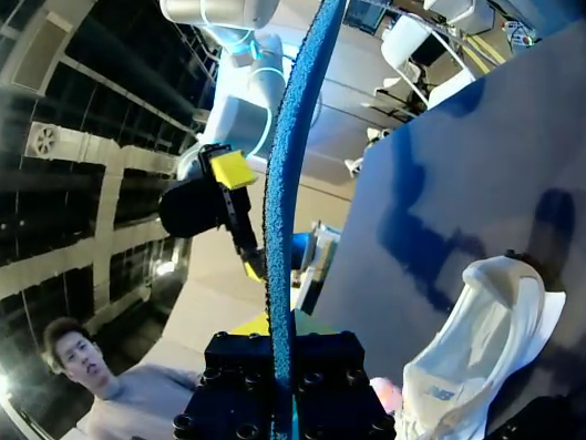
### How far into the scene is the point at x=119, y=130, counting from the camera?
10.6 ft

### Determine whether the point at x=186, y=321 or the insole at pixel x=289, y=171 is closer to the camera.
the insole at pixel x=289, y=171

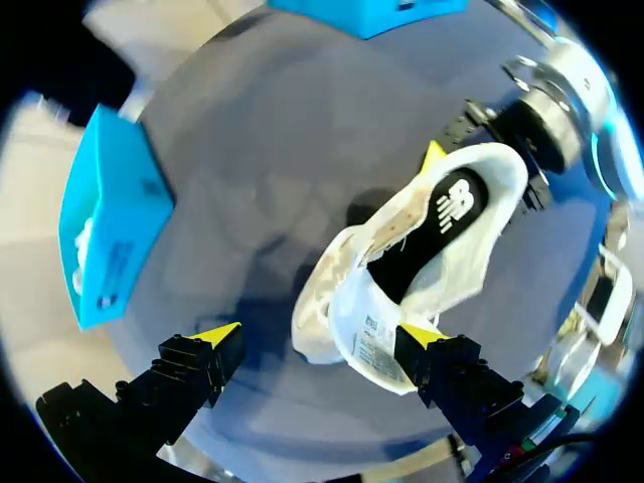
### How far into the scene is the point at x=447, y=220, counting from the camera?
0.6 ft

### Determine whether the point at x=206, y=161 or the point at x=462, y=327 is closer to the camera.
the point at x=462, y=327

